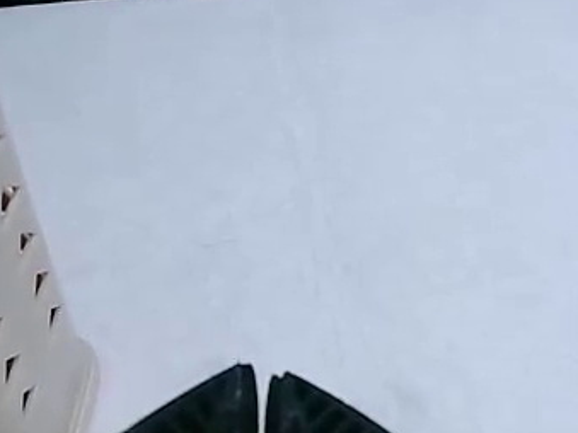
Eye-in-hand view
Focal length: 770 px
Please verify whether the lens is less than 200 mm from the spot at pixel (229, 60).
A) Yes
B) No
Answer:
B
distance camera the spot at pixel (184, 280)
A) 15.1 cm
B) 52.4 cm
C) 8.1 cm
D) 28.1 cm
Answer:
D
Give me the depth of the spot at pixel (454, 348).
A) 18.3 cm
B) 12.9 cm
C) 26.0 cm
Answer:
C
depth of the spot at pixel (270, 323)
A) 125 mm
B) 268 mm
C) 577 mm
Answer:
B
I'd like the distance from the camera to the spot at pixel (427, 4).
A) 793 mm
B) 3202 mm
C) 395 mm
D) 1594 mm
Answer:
C
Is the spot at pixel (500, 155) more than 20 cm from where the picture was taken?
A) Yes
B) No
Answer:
A
